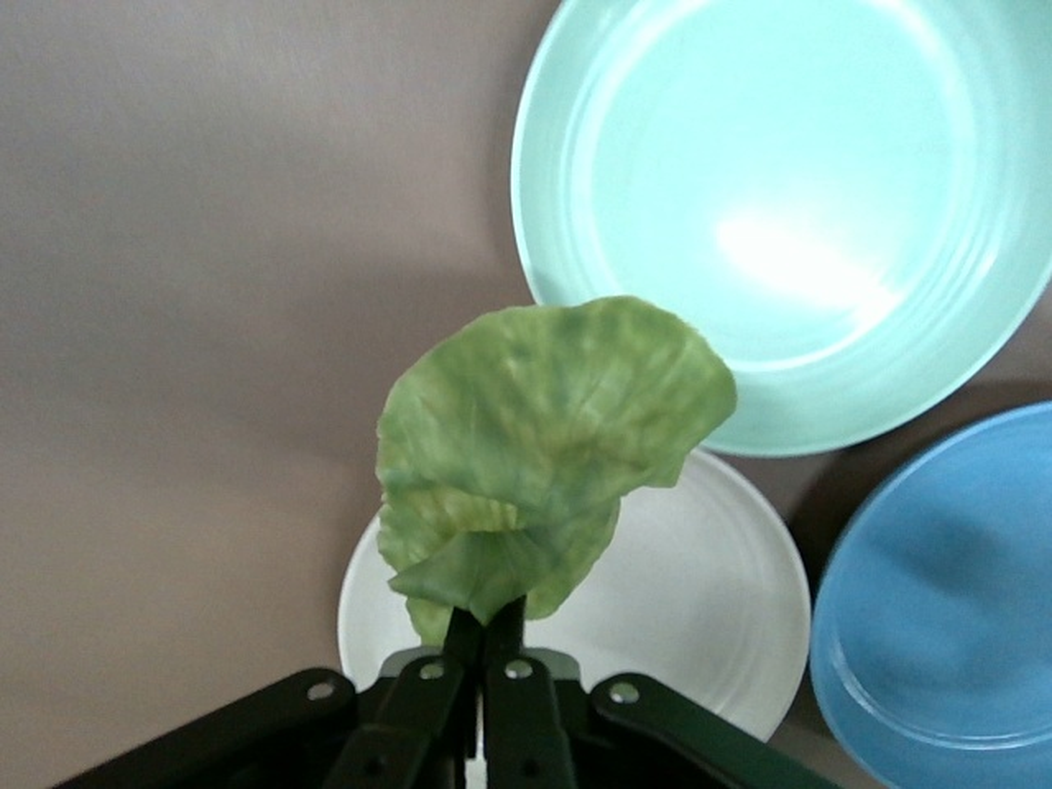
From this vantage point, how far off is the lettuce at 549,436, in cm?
Somewhere near 15 centimeters.

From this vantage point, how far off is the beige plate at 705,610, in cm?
Somewhere near 28 centimeters.

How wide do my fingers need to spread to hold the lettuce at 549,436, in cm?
roughly 6 centimeters

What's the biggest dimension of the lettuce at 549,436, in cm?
9 centimeters end to end.

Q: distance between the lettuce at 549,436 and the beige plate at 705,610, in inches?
It comes to 7 inches.

